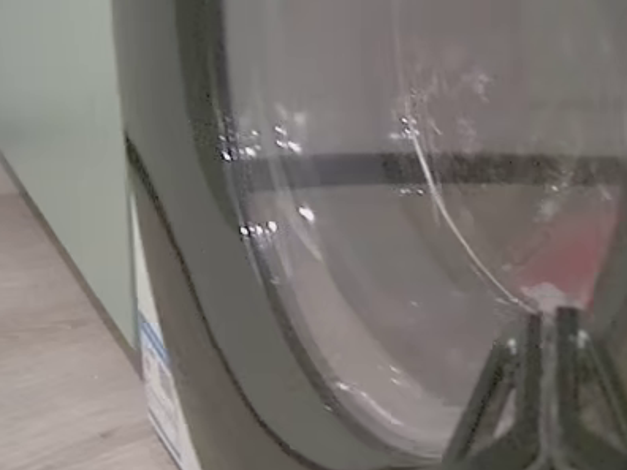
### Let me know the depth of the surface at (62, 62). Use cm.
69.7 cm

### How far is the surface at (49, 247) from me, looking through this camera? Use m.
1.070 m

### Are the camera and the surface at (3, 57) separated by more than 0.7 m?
yep

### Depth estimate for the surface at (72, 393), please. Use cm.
85.3 cm

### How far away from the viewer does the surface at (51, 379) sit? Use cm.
86.8 cm

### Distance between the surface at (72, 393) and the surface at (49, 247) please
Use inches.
10.7 in

